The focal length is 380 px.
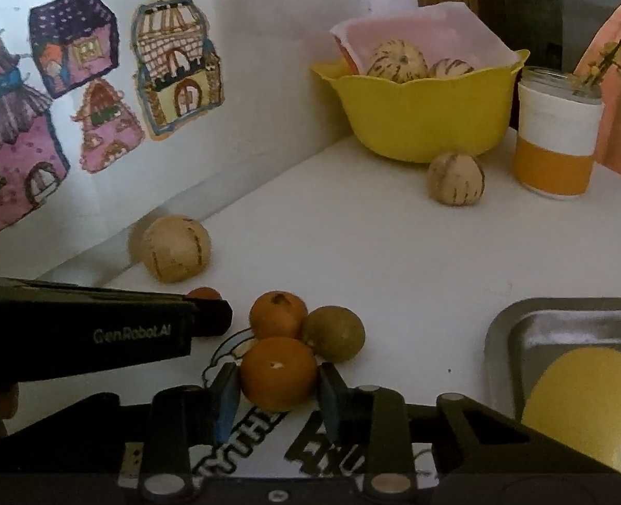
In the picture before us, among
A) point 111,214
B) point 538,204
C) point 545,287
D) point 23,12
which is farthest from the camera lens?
point 538,204

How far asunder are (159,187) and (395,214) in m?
0.176

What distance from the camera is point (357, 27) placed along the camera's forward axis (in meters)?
0.314

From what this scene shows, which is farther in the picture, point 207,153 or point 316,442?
point 207,153

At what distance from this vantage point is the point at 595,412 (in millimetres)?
91

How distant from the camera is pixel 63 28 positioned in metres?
0.163

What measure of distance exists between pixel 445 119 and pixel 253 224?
0.596 feet

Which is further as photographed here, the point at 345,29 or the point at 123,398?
the point at 345,29

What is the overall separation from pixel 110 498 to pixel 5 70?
220mm

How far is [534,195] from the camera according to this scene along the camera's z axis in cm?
30.1

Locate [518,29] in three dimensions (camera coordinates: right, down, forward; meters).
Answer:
(0.355, -0.377, 0.502)

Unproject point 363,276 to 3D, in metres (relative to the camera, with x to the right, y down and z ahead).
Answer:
(0.032, 0.014, 0.235)

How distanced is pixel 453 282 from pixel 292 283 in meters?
0.098

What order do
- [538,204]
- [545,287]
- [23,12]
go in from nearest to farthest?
[23,12], [545,287], [538,204]

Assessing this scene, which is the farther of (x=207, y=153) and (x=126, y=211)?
(x=207, y=153)

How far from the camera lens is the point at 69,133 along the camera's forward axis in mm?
191

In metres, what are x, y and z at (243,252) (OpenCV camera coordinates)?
(-0.047, 0.000, 0.268)

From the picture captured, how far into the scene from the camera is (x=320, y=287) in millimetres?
228

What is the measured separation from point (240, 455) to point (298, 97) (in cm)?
33.2

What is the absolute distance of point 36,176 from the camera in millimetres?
183

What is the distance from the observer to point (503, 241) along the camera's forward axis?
0.250m

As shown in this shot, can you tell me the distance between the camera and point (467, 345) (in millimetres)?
180

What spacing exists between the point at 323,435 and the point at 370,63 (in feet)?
0.921
